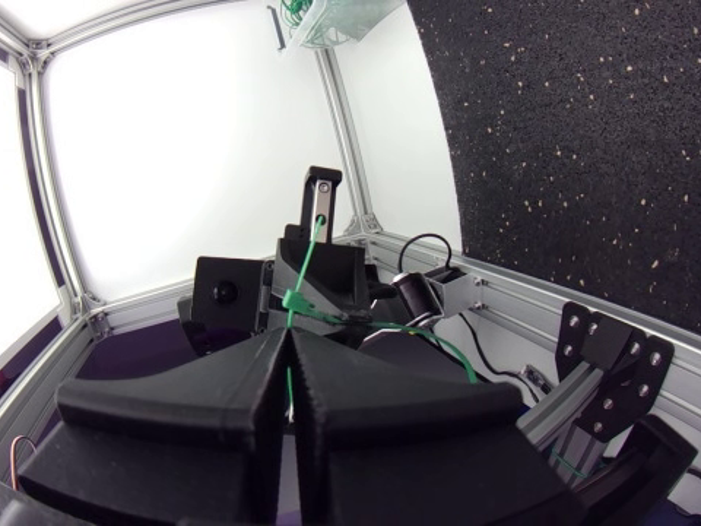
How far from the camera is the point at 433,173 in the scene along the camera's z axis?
55.8 centimetres

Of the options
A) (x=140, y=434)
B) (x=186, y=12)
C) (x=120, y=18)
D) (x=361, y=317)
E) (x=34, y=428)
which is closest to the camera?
(x=140, y=434)

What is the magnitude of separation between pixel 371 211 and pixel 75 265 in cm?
75.3

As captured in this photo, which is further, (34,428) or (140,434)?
(34,428)

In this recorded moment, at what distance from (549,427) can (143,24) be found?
1.027m

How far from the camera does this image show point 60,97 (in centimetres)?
49.6

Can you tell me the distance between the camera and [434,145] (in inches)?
20.69

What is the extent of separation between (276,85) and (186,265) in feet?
1.618

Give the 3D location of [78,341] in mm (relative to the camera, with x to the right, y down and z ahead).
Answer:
(-580, 184, 529)

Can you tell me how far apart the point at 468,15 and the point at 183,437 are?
19.07 inches

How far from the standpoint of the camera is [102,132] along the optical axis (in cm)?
57.0

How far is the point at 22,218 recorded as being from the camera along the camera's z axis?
449 mm

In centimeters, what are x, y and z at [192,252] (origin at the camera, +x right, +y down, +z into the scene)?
(-37.1, -2.4, 72.0)

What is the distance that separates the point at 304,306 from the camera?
4.48 inches

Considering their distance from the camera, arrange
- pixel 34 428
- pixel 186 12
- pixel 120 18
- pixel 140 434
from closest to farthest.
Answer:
pixel 140 434
pixel 34 428
pixel 120 18
pixel 186 12

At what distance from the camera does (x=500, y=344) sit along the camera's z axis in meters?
0.514

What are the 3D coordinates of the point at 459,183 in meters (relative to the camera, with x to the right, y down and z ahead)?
(0.172, -0.120, 0.487)

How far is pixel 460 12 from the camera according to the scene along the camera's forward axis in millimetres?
332

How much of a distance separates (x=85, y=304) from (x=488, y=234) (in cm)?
85.1

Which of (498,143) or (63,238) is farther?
(63,238)

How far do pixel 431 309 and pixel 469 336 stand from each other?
0.216 m

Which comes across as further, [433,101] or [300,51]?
[300,51]

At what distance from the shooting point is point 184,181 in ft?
2.229
